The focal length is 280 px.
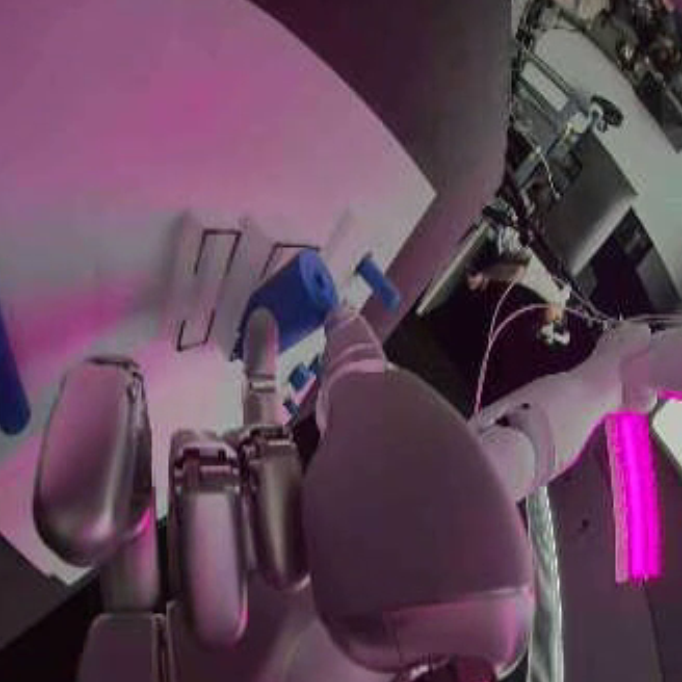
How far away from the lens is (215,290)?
0.384 feet

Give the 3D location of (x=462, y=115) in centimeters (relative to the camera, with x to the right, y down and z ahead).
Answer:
(11.3, -16.8, 22.1)

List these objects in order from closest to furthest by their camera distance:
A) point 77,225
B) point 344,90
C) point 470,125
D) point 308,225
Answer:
point 77,225, point 344,90, point 308,225, point 470,125

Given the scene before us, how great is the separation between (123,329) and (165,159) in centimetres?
6.1

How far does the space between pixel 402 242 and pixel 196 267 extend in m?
0.255

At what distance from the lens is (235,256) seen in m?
0.114

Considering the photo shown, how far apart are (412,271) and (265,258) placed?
376mm

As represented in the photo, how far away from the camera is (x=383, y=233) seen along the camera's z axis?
25.7 centimetres

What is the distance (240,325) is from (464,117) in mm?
252

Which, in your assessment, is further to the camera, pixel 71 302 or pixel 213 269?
pixel 213 269

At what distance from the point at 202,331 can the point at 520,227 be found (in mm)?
915

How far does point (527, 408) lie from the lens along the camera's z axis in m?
0.322

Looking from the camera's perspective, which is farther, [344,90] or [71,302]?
[344,90]

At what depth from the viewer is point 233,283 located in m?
0.122

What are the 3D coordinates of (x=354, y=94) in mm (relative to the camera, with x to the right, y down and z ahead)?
(9, -99, 123)

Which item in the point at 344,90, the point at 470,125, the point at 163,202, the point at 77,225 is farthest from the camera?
the point at 470,125

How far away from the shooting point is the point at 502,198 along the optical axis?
77.0 centimetres

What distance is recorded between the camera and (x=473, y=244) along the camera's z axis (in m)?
1.644

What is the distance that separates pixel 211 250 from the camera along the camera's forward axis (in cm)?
10.2

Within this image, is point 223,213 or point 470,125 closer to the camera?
point 223,213

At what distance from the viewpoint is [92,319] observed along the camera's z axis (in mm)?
81

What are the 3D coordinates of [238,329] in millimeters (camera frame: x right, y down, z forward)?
(-54, -6, 143)

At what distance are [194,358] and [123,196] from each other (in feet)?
0.317
